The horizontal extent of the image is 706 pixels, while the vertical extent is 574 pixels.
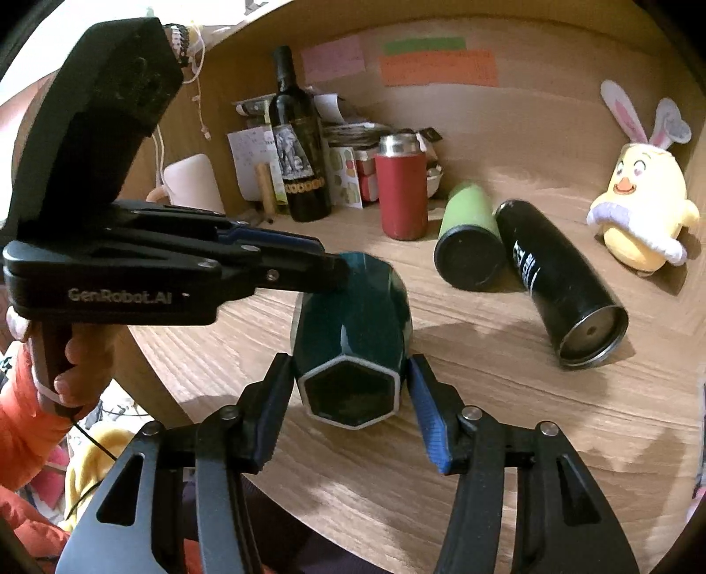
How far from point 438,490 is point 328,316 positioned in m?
0.110

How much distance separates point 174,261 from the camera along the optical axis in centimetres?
6.4

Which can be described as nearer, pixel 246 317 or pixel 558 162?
pixel 246 317

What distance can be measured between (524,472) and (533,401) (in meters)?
0.107

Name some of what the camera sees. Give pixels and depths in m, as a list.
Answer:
- elephant label (297, 147): 0.357 m

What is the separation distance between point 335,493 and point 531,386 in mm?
144

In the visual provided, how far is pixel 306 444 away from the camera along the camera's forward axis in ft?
0.474

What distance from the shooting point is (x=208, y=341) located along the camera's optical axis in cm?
23.0

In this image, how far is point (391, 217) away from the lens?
0.324 m

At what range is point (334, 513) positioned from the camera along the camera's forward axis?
108 mm

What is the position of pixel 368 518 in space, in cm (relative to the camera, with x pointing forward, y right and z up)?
(10.4, 1.1, -11.5)

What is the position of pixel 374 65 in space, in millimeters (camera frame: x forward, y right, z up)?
(373, 51, 424)

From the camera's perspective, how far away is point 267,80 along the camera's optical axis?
0.454 metres

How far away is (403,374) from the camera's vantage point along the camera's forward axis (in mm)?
116

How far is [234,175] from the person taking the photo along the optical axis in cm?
48.5

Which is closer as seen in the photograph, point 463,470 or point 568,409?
point 463,470

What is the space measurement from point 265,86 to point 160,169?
30.9 cm

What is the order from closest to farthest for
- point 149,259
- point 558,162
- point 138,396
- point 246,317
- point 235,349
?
point 149,259 < point 235,349 < point 246,317 < point 558,162 < point 138,396
